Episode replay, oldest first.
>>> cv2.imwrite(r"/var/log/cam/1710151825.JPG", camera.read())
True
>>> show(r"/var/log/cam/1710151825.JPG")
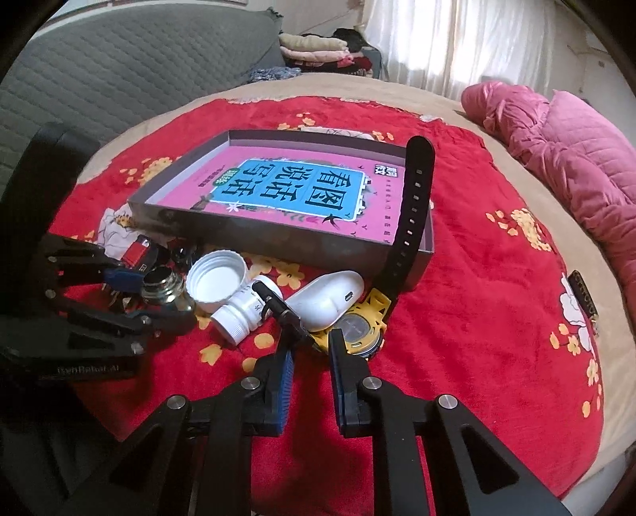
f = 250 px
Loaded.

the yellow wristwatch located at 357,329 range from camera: 14.6cm.
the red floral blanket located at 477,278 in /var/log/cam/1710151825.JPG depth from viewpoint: 19.2cm.
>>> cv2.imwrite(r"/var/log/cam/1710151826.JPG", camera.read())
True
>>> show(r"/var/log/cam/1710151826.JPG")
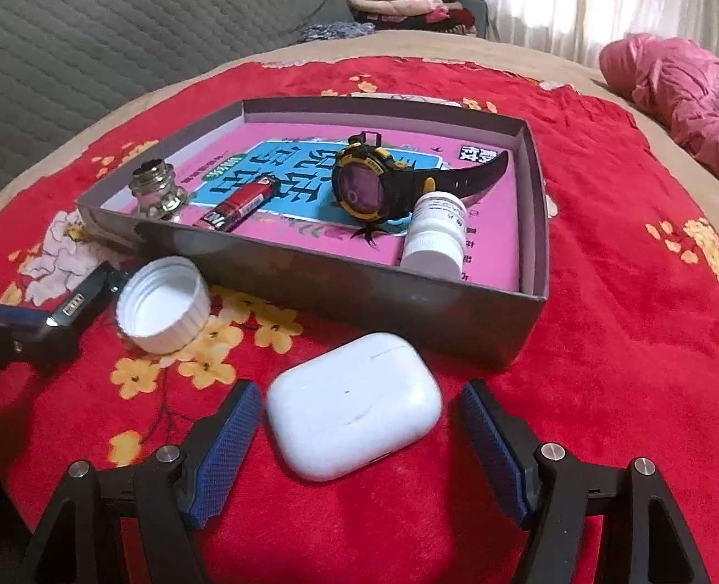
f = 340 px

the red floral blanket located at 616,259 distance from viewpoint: 16.2cm.
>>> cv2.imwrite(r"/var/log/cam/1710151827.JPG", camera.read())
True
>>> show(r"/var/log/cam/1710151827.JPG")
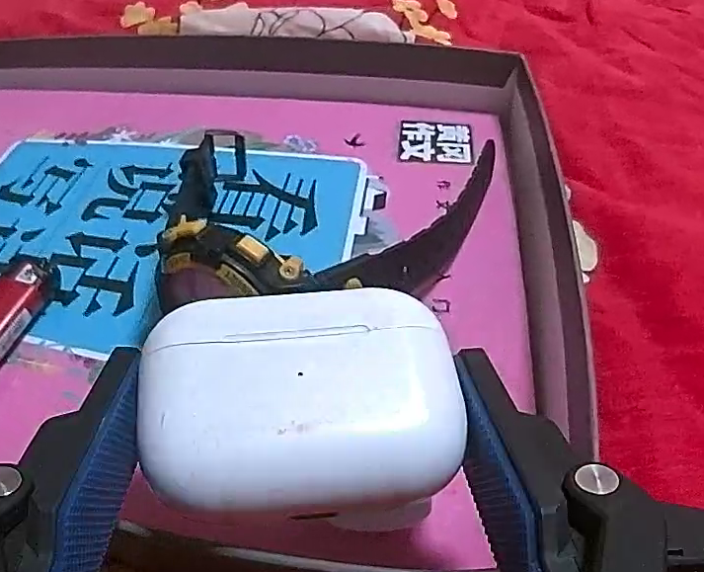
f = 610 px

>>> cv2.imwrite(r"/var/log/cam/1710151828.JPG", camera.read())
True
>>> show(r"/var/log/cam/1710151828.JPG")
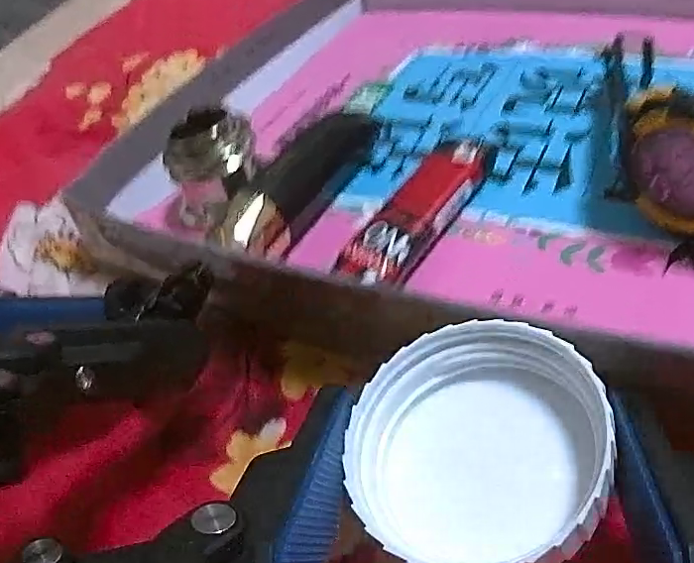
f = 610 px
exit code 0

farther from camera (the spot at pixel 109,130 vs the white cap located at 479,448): The spot at pixel 109,130.
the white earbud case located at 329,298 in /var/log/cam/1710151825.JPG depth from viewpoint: 13.8cm.
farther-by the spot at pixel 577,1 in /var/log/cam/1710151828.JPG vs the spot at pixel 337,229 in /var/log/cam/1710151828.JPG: 6.5cm.
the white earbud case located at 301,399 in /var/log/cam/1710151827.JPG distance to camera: 9.8cm.
